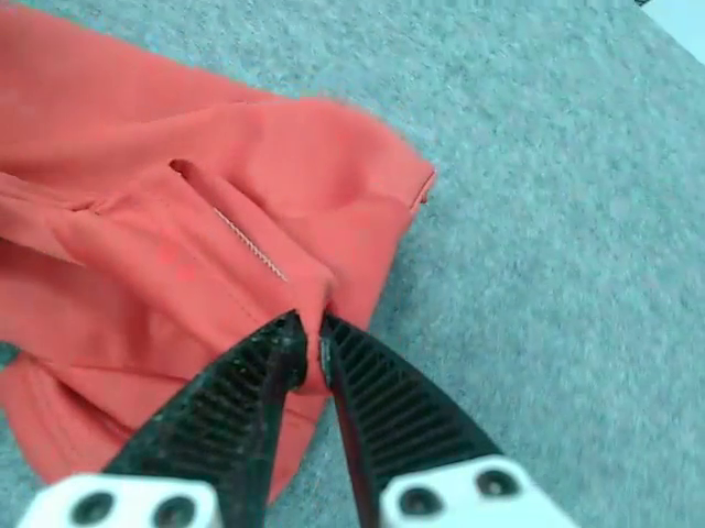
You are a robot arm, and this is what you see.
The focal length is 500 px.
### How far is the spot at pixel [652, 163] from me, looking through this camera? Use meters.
0.355

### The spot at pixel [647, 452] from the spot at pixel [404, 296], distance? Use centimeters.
19.1

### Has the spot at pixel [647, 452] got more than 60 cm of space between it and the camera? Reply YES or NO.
NO

